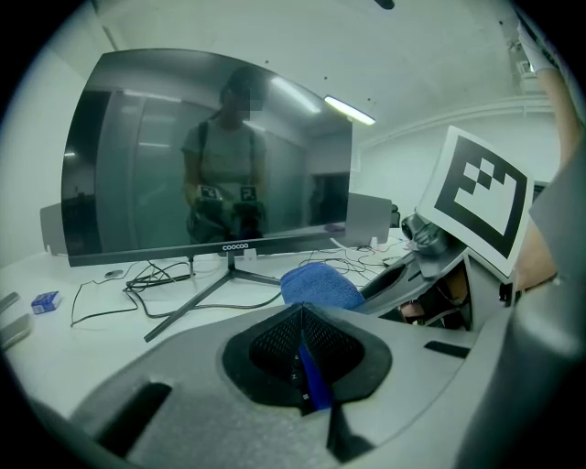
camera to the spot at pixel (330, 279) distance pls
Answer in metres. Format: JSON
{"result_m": 0.146}
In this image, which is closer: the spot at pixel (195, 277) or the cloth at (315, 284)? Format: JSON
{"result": "cloth at (315, 284)"}
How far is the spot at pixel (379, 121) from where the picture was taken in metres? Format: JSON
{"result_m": 2.500}
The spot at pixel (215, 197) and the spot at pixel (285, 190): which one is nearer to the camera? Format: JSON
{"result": "spot at pixel (215, 197)"}
